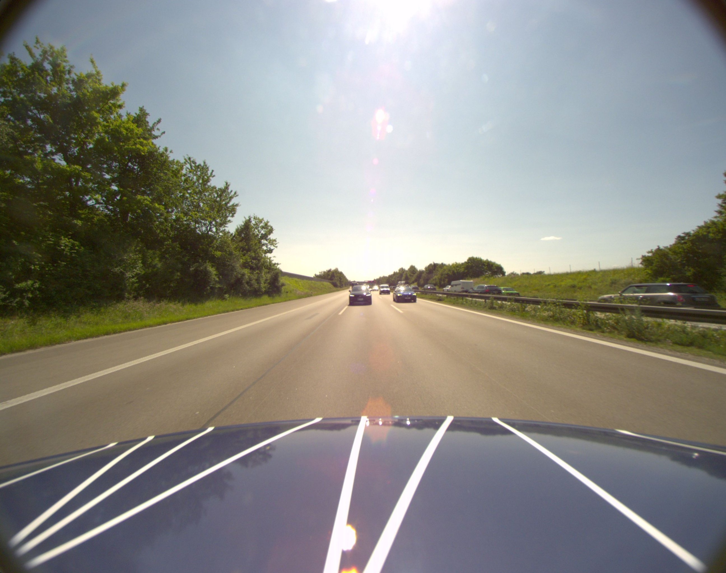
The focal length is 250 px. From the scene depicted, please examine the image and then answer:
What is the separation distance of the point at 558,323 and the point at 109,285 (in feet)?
71.9

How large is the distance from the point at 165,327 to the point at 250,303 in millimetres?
14578

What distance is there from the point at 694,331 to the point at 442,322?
22.1 ft

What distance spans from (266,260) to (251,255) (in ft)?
6.09

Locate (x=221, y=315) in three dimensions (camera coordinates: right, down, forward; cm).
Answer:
(-961, 178, 1711)

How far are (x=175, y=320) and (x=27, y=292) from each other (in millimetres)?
5164

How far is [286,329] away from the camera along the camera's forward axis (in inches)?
414

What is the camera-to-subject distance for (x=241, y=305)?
21.8 metres

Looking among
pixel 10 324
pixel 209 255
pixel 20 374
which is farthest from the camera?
pixel 209 255

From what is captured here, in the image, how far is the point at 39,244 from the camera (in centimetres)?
1101

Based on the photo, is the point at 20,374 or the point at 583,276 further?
the point at 583,276

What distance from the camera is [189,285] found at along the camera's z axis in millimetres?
20499

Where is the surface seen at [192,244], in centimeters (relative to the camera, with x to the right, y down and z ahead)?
(-1603, -417, 2374)

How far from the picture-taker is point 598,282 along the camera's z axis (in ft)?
114

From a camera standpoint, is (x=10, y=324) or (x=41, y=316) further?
(x=41, y=316)

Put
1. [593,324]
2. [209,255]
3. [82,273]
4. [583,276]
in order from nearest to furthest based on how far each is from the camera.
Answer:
[593,324], [82,273], [209,255], [583,276]

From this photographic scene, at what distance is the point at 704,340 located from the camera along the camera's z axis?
6217mm

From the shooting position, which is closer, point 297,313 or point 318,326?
point 318,326

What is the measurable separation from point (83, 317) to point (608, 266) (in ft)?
179

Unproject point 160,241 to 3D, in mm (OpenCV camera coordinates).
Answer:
(-14612, -3421, 18305)

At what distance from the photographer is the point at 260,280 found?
32380 mm

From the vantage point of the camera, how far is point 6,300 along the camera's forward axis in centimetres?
985

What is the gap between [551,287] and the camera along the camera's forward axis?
135ft
